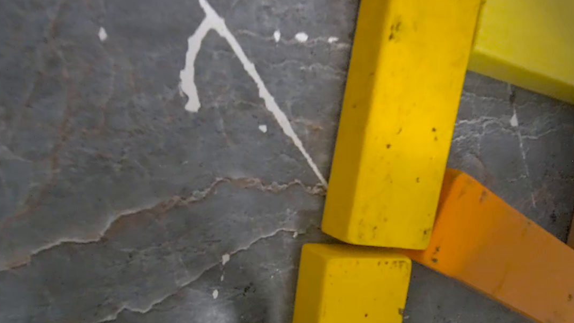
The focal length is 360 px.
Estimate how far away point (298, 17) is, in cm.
9.4
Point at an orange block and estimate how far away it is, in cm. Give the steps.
Position in the image: (490, 249)
Opposite edges: (485, 294), (525, 217)
Span in the image = sqrt((525 - 485)^2 + (294 - 217)^2) = 87 px
True span: about 2.7 cm
Depth = focal length * true span / span in the image = 360 * 2.7 / 87 = 11.2 cm
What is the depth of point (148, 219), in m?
0.09
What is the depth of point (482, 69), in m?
0.11
